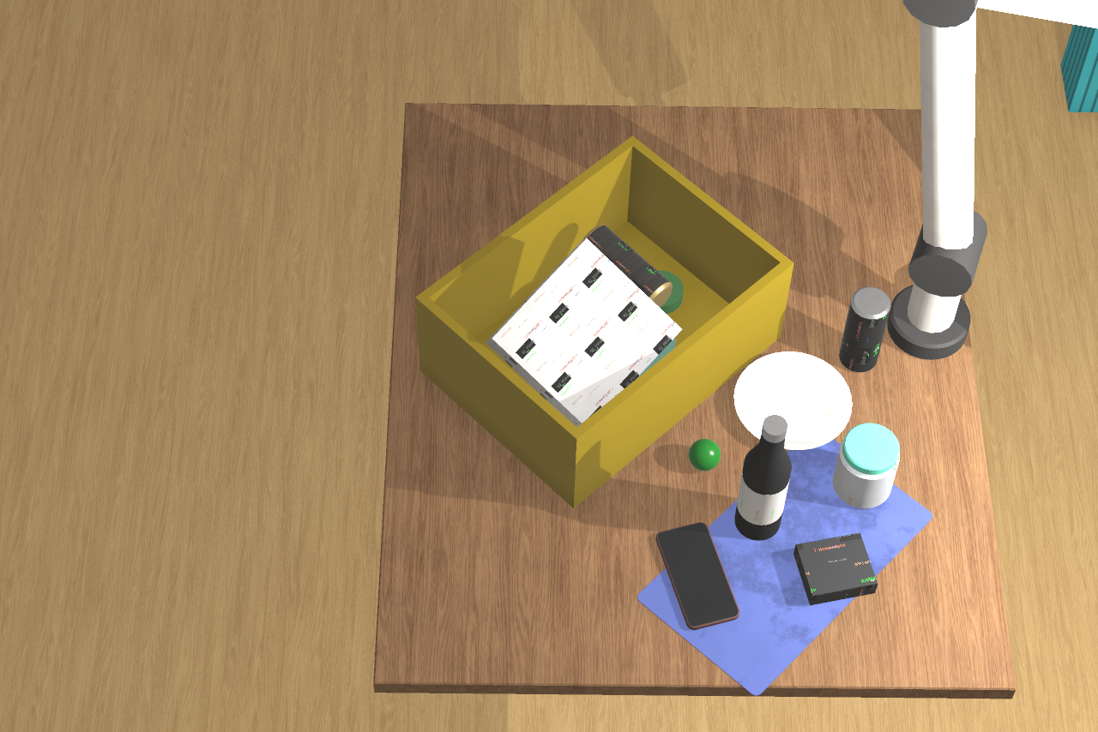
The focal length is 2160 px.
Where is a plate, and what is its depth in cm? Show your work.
Pixel: (794, 398)
Endpoints: (737, 379), (849, 420)
Span in the image = √((849 - 737)² + (420 - 379)²) = 119 px
Real span ≈ 15.9 cm
Distance from the camera = focal length · real span / span in the image = 2160 · 15.9 / 119 = 288.6 cm
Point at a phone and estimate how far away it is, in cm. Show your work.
Pixel: (697, 576)
Endpoints: (672, 585), (722, 566)
Span in the image = √((722 - 672)² + (585 - 566)²) = 53 px
Real span ≈ 7.1 cm
Distance from the camera = focal length · real span / span in the image = 2160 · 7.1 / 53 = 289.4 cm
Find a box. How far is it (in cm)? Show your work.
Pixel: (835, 568)
Endpoints: (800, 575), (869, 562)
Span in the image = √((869 - 800)² + (575 - 562)²) = 70 px
Real span ≈ 9.1 cm
Distance from the camera = focal length · real span / span in the image = 2160 · 9.1 / 70 = 280.8 cm
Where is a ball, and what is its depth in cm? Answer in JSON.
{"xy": [704, 454], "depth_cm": 282.9}
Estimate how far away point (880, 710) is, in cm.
370.1
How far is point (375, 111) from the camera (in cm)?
444.3
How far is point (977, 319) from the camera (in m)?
4.17
